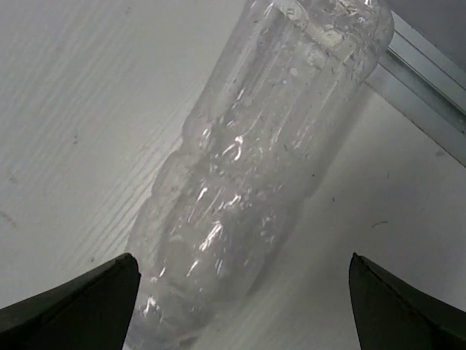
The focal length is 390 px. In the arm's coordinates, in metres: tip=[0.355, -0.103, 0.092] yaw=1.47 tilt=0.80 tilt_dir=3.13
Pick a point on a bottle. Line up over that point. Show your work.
Bottle: at (261, 135)
Spot straight below the gripper: (260, 238)
Offset right in the image: about -0.001 m
Offset up in the image: about 0.057 m
Image right, in the arm's axes = (cos(yaw), sin(yaw)) = (cos(1.47), sin(1.47)) = (0.101, 0.995)
Image up, in the arm's axes = (-sin(yaw), cos(yaw)) = (-0.995, 0.101)
Move = offset right * image right + offset up * image up = -0.001 * (0.101, 0.995) + 0.057 * (-0.995, 0.101) = (-0.057, 0.005) m
New position = tip + move = (0.355, -0.103) + (-0.057, 0.005) = (0.298, -0.098) m
Distance to move = sqrt((-0.057)^2 + 0.005^2) = 0.057 m
Lined up before the move (within 0.02 m)? 0.057 >= 0.02, so no
